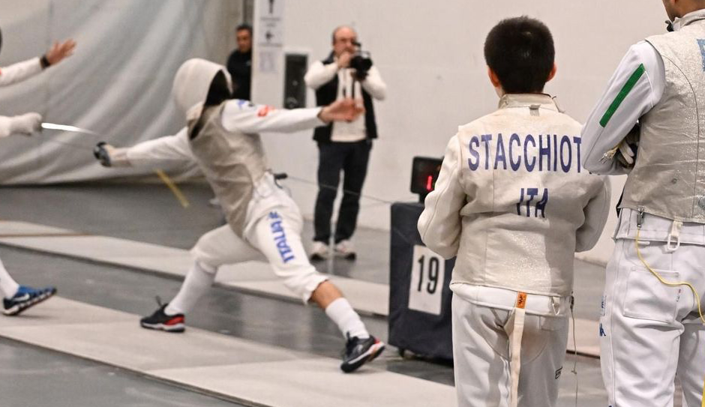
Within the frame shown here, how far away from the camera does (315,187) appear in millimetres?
22316

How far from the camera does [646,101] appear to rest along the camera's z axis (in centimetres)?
542

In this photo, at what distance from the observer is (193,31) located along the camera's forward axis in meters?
27.2

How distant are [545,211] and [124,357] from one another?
4.74m

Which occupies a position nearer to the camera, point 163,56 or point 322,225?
point 322,225

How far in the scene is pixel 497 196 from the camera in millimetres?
5927

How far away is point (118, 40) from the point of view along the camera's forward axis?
26239 millimetres

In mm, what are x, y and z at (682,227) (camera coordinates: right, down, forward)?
(721, 52, 5510)

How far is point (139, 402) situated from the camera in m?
9.08

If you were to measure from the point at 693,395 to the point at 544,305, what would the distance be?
416 millimetres

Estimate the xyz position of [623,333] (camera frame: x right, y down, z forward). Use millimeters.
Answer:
(593, 285, 5519)

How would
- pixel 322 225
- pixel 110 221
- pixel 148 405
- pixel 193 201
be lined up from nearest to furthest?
pixel 148 405 → pixel 322 225 → pixel 110 221 → pixel 193 201

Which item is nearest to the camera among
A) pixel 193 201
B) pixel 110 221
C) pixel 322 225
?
pixel 322 225

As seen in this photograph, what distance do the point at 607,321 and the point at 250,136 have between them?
5.59 meters

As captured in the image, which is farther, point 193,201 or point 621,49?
point 193,201

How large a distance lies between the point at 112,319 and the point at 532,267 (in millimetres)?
6504

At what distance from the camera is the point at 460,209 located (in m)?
6.11

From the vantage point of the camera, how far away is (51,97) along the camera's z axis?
25.4m

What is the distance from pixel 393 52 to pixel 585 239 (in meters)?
14.9

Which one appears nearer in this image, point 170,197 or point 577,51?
point 577,51

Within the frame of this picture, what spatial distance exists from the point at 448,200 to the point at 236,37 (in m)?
20.2

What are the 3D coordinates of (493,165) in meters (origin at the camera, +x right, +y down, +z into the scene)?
(0.33, -0.09, 5.92)

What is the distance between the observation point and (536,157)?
5950 mm
